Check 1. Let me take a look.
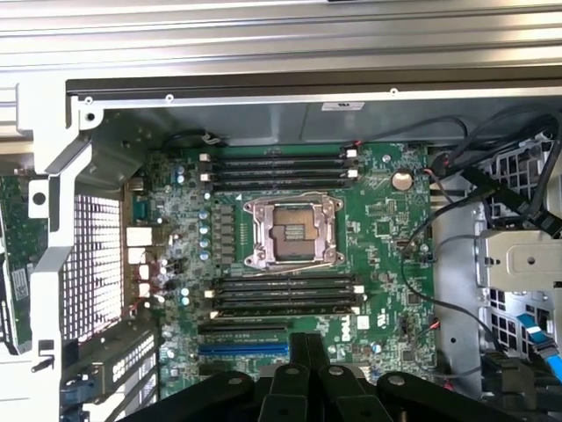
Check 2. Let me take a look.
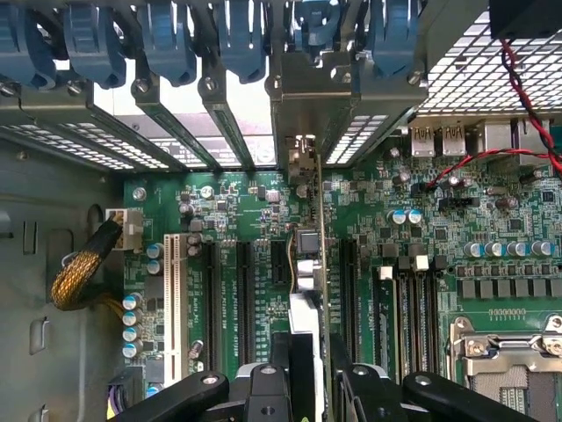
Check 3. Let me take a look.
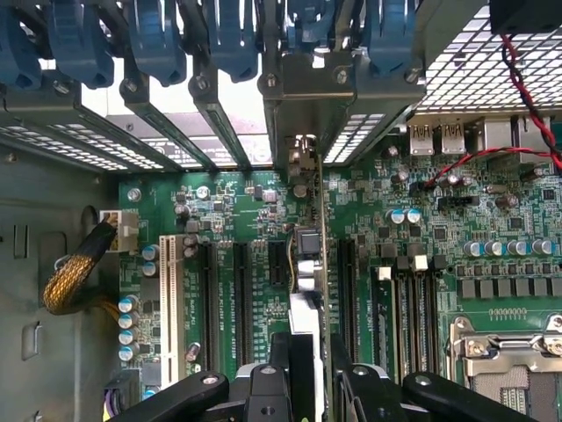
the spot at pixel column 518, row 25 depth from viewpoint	79 millimeters.
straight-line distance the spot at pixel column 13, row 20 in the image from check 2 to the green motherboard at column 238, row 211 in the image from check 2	139 millimeters.
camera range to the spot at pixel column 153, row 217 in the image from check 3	209 millimeters.
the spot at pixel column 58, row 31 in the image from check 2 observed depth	95 millimeters.
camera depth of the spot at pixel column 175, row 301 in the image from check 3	195 millimeters.
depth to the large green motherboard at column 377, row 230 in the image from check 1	357 millimeters.
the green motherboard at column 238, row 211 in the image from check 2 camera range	212 millimeters.
